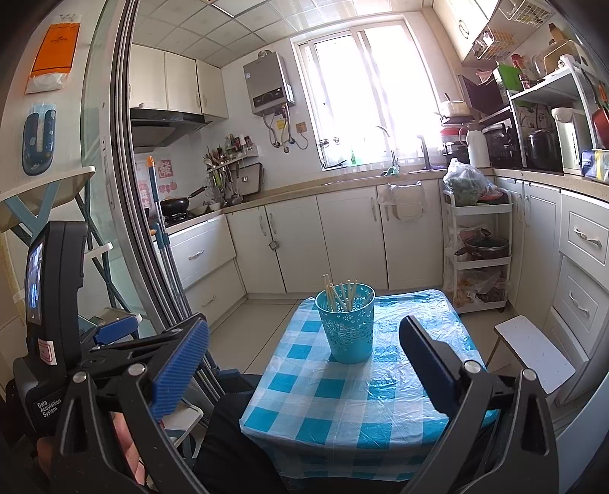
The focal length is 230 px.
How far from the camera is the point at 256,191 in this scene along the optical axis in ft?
6.443

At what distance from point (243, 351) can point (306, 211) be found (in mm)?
942

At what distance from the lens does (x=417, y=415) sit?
0.307 m

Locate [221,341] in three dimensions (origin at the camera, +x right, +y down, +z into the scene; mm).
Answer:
(-550, 571, 1404)

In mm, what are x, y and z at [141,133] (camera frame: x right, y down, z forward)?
(-1165, -865, 1204)

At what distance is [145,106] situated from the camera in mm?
1079

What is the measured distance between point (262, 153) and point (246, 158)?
0.502ft

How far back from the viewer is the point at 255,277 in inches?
70.12

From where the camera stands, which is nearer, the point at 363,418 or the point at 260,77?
the point at 363,418

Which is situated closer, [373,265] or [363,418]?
[363,418]

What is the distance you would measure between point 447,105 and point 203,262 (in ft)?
6.492

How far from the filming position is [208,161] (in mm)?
1979

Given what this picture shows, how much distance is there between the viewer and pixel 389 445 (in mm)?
271

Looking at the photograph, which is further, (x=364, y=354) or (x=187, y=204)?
(x=187, y=204)

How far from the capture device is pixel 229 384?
2.623 feet

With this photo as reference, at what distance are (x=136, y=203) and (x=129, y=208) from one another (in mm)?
28

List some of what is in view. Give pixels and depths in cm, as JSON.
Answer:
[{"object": "tabletop", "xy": [342, 411], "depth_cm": 36.9}]

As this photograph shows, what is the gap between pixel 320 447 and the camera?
0.301m
